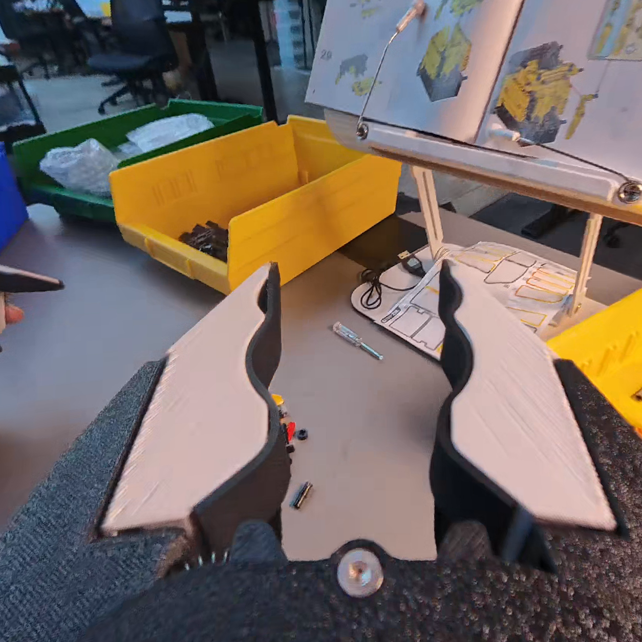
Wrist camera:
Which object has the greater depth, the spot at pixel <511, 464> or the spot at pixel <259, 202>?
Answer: The spot at pixel <259, 202>.
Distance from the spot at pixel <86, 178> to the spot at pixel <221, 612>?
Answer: 0.596 m.
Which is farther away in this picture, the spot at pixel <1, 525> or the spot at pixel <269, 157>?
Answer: The spot at pixel <269, 157>.
